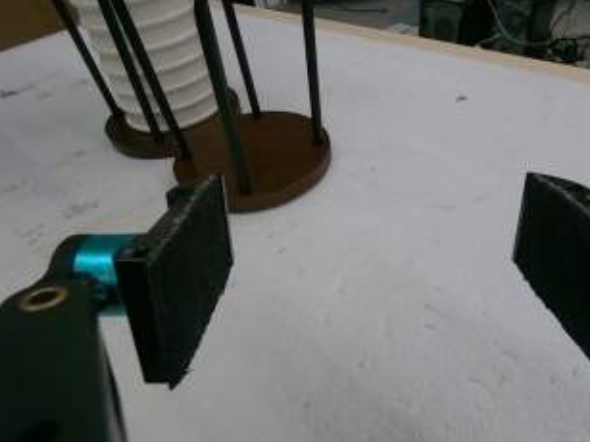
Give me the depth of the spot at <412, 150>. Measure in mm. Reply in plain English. 281 mm.
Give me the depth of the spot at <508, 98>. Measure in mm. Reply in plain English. 314 mm.
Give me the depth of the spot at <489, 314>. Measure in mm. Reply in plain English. 181 mm.
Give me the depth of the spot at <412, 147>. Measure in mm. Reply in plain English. 285 mm.
